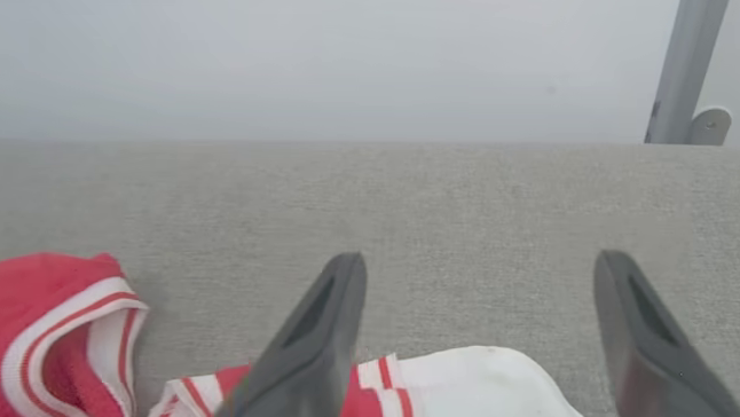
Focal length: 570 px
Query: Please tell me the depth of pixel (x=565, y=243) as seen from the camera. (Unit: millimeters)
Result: 318 mm
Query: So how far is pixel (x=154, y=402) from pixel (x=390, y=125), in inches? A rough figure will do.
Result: 15 in
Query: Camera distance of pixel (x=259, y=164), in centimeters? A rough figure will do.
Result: 40 cm
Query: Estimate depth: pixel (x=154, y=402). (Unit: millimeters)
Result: 278 mm
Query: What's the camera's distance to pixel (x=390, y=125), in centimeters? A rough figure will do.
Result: 59 cm
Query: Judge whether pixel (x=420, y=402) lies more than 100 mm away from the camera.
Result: Yep
